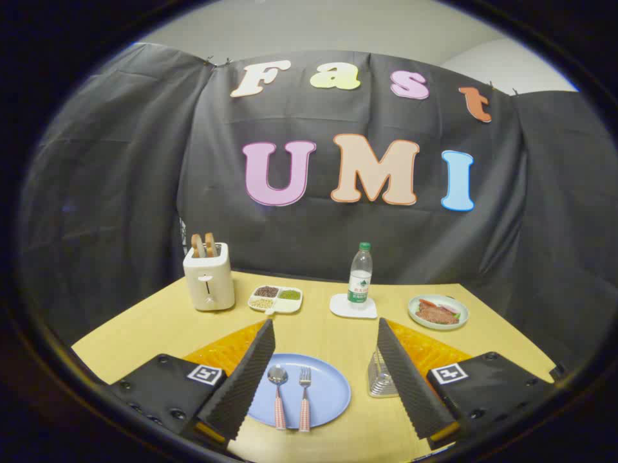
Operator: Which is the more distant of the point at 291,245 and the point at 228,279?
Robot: point at 291,245
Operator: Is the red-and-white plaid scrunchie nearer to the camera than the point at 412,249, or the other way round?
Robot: no red-and-white plaid scrunchie in view
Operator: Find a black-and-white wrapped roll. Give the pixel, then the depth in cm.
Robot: black-and-white wrapped roll not found
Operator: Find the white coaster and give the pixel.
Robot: 347,310
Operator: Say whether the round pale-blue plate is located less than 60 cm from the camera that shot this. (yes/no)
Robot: yes
